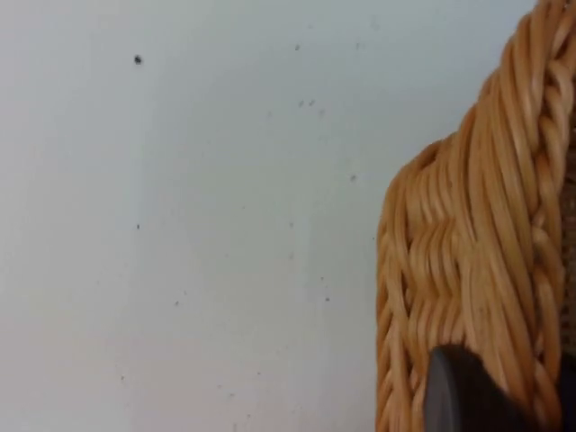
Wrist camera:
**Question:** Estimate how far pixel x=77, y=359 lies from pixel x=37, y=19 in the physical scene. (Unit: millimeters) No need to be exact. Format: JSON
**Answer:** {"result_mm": 107}

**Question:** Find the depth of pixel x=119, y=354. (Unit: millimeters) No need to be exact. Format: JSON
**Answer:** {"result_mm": 178}

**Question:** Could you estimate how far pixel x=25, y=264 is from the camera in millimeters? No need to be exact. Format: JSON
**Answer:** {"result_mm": 170}

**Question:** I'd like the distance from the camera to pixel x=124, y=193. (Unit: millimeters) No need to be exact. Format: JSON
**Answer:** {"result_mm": 179}

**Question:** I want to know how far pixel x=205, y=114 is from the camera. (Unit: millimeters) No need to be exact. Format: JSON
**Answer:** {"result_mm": 191}

